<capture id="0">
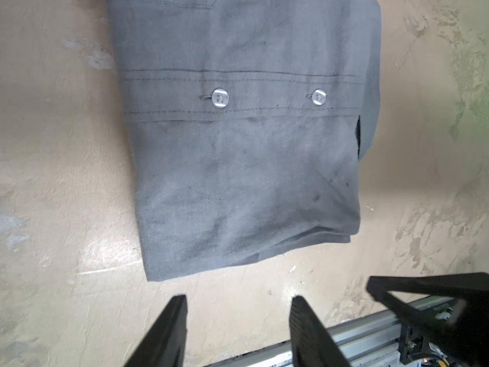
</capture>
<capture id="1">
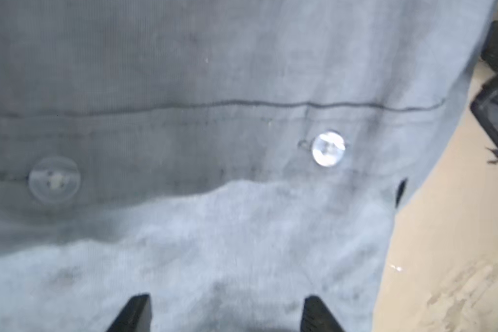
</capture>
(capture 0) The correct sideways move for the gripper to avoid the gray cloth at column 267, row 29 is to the left.
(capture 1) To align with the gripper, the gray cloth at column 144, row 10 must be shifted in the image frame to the right.
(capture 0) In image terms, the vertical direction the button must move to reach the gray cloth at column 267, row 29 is up.
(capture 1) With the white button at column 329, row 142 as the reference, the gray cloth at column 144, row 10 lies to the left in the picture.
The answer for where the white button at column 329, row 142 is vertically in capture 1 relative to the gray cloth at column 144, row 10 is down.
